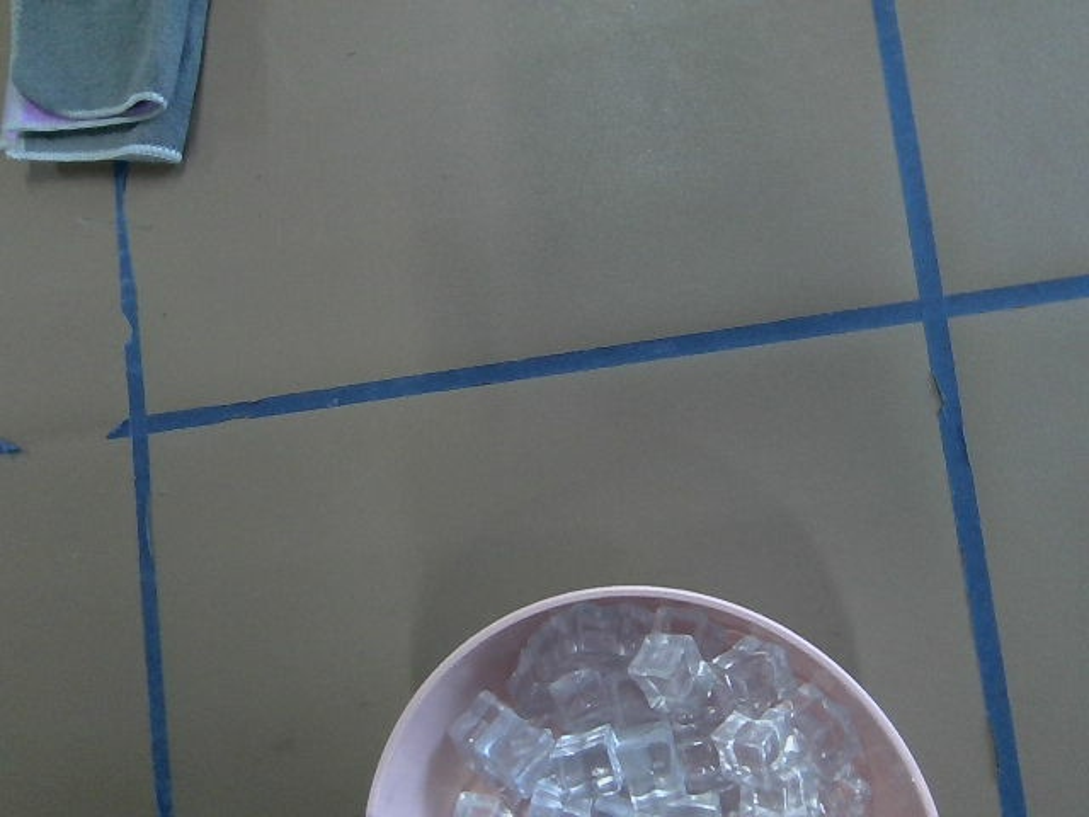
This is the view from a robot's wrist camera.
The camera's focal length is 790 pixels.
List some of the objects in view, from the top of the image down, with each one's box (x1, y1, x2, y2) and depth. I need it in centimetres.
folded gray cloth: [2, 0, 208, 162], 43.2 cm
pink bowl: [366, 586, 938, 817], 31.4 cm
clear plastic cube: [628, 633, 703, 710], 29.5 cm
clear plastic cube: [713, 637, 796, 717], 30.6 cm
clear plastic cube: [548, 669, 616, 734], 31.6 cm
clear plastic cube: [786, 684, 861, 780], 30.0 cm
clear plastic cube: [449, 691, 553, 800], 31.3 cm
clear plastic cube: [616, 723, 684, 810], 30.5 cm
clear plastic cube: [551, 725, 623, 797], 30.8 cm

